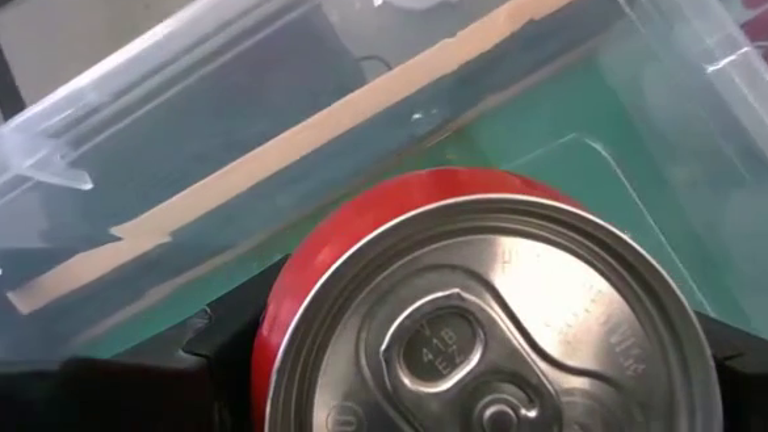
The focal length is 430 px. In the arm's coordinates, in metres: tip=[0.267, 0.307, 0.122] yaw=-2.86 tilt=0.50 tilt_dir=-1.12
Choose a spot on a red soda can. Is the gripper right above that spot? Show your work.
Red soda can: at (479, 314)
Spot straight below the gripper: (436, 273)
Error right in the image: about 0.007 m
Error up in the image: about -0.005 m
Image right, in the arm's axes = (cos(yaw), sin(yaw)) = (cos(-2.86), sin(-2.86)) = (-0.961, -0.278)
Image up, in the arm's axes = (-sin(yaw), cos(yaw)) = (0.278, -0.961)
Move = error right * image right + error up * image up = 0.007 * (-0.961, -0.278) + (-0.005) * (0.278, -0.961) = (-0.008, 0.003) m
Target = tip + move = (0.267, 0.307) + (-0.008, 0.003) = (0.259, 0.310) m
Length of the move = sqrt((-0.008)^2 + 0.003^2) = 0.009 m
Lined up (within 0.02 m)? 0.009 < 0.02, so yes
